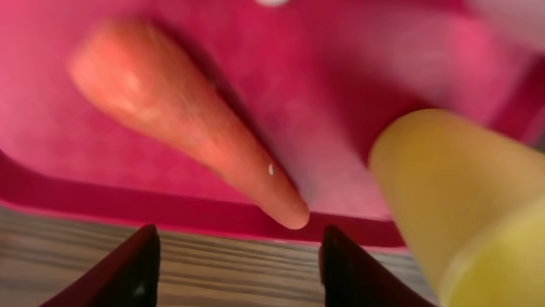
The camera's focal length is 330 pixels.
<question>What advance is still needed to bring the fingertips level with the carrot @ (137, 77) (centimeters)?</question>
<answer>4.4 cm.</answer>
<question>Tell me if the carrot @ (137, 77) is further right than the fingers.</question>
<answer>Nope.</answer>
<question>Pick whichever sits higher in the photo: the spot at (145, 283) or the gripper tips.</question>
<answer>The gripper tips.</answer>
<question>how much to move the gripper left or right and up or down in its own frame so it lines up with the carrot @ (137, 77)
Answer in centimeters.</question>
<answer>Left 3.8 cm, up 3.5 cm.</answer>
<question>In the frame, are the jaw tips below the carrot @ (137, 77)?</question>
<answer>Yep.</answer>
